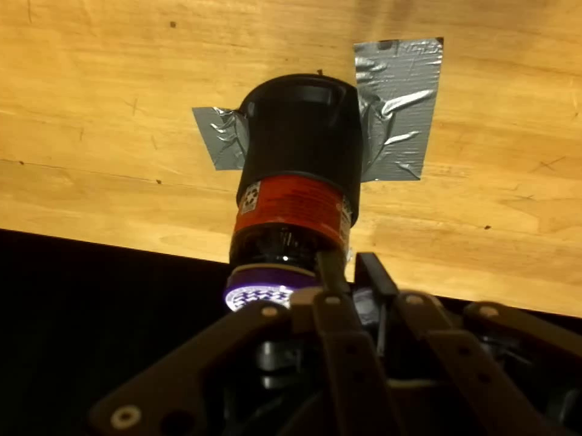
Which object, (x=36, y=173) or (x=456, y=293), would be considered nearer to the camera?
(x=36, y=173)

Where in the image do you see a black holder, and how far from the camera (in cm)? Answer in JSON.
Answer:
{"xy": [301, 137], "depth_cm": 27.3}

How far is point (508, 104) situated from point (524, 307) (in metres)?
0.329

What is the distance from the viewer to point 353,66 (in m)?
0.277

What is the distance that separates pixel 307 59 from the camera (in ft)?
0.902

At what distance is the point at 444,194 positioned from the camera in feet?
1.211

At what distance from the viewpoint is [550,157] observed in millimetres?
321

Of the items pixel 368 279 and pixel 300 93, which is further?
pixel 300 93

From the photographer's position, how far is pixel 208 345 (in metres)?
0.104

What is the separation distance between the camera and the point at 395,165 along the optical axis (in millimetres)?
347

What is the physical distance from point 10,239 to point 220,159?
1.725ft

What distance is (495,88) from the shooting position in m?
0.278

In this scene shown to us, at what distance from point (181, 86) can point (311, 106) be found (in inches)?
3.69

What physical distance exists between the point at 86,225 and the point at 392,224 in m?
0.340

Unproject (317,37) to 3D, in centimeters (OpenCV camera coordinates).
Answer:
(1.5, -10.6, 26.1)

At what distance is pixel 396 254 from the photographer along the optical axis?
0.465m

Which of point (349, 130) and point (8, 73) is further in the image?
point (8, 73)

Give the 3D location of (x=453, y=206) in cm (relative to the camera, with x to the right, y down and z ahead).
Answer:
(13.6, -1.0, 38.2)
